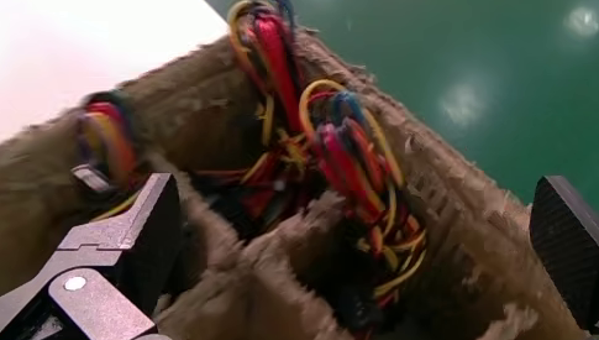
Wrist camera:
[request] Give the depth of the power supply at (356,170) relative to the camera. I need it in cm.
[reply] Depth: 22.2 centimeters.
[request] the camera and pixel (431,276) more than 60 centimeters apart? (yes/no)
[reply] No.
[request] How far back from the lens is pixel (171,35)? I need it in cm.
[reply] About 65.5 centimeters.
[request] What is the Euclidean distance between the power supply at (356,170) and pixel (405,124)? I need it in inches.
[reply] Looks like 1.9 inches.
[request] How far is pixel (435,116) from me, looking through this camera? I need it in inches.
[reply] Looks like 57.9 inches.
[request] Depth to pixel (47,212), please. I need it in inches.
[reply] The camera is 10.1 inches from pixel (47,212).
